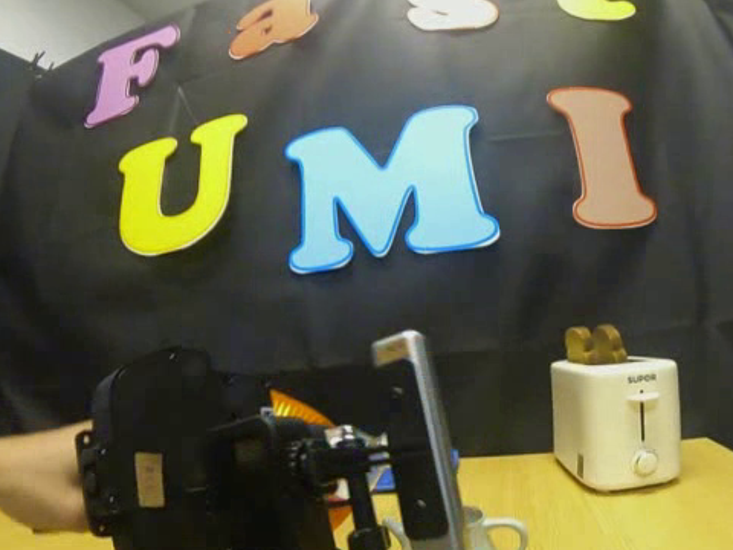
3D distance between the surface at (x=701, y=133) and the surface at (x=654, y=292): 37 cm.
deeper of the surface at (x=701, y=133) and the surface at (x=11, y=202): The surface at (x=11, y=202).
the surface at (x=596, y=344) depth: 56 cm.
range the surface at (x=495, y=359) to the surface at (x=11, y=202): 113 cm.
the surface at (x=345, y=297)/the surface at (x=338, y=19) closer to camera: The surface at (x=345, y=297).
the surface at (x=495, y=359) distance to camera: 72 cm.
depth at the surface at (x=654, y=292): 69 cm.
